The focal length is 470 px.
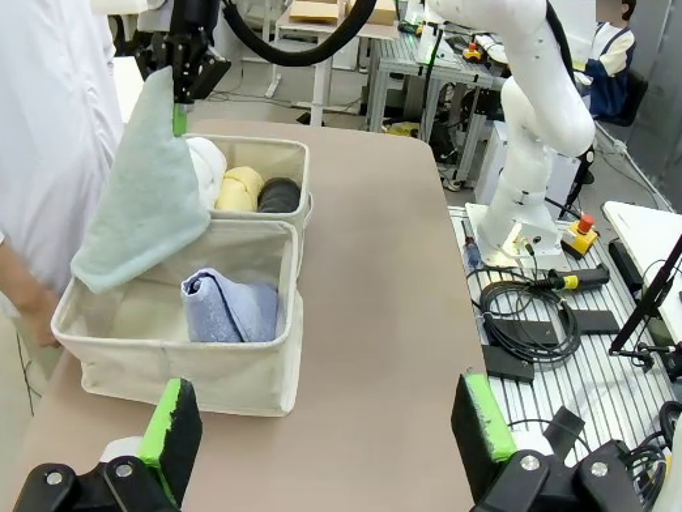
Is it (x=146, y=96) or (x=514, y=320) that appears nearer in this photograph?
(x=146, y=96)

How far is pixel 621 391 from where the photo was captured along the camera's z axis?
2.664 feet

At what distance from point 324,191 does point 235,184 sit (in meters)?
0.223

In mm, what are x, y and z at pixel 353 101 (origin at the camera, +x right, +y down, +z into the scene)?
(99, -1139, 3371)

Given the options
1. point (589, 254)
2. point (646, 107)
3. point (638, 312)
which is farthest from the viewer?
point (646, 107)

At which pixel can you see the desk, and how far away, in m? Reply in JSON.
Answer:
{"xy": [369, 295], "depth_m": 0.731}

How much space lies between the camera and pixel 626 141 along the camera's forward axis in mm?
3374

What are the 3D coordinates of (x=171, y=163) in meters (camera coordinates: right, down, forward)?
(-0.187, -0.103, 0.497)

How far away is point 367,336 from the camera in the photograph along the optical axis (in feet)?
2.193

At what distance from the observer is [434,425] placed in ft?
1.868

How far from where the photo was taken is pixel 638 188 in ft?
10.071

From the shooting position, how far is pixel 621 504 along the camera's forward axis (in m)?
0.077

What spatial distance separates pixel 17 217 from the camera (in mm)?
614

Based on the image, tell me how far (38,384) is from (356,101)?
9.188 feet

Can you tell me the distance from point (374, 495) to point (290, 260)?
11.70 inches

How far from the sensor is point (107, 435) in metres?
0.496

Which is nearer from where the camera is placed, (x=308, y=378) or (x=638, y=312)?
(x=308, y=378)

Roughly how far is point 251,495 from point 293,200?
451 millimetres
